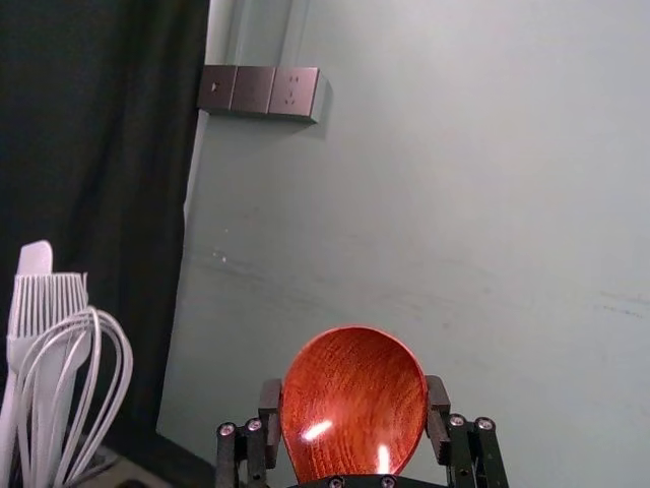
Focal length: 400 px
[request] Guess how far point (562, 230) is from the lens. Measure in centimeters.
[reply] Roughly 57.6 centimeters.
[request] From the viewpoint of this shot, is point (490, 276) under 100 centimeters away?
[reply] yep
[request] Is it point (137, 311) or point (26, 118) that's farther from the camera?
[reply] Point (137, 311) is the more distant one.
